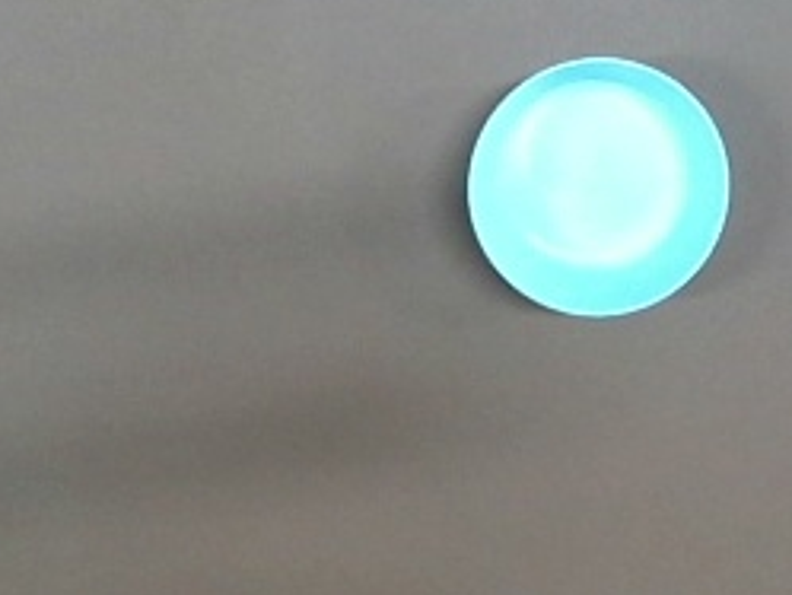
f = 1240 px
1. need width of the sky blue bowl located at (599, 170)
Probably around 12.2 centimeters.
